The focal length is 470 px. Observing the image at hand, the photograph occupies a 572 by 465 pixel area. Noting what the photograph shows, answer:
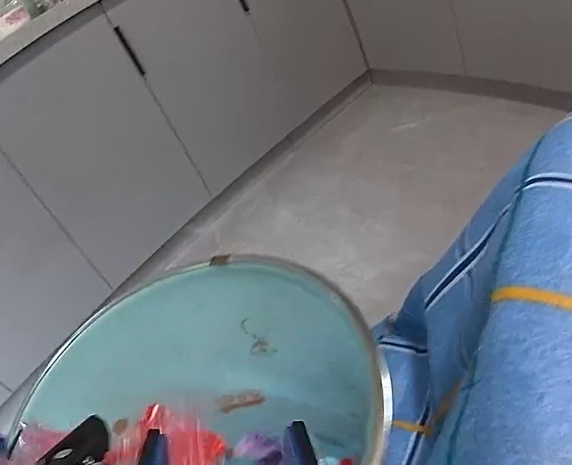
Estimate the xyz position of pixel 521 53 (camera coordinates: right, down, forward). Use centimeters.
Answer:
(74.0, -58.4, 126.7)

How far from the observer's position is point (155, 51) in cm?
112.4

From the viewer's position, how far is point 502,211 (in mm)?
260

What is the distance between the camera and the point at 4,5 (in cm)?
121.3

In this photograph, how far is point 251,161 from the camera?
1454 millimetres

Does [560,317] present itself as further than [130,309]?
No

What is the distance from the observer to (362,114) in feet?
5.426

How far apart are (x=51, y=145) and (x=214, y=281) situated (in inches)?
35.03

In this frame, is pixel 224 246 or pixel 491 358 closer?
pixel 491 358

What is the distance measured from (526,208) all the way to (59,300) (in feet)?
3.709

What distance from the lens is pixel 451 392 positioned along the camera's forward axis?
0.275m

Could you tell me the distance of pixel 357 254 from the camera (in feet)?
3.757

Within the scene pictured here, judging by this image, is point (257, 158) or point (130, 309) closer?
point (130, 309)

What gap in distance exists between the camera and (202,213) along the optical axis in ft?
4.521

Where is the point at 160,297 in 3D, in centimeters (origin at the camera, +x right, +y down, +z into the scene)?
(-7.9, 4.0, 29.0)

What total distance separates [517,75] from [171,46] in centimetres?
105.0

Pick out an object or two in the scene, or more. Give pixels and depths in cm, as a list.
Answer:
- red bag [181, 447]: 29.3 cm
- basin [196, 326]: 30.5 cm
- tablecloth [569, 394]: 13.5 cm

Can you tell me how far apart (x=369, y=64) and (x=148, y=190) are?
101.5 centimetres
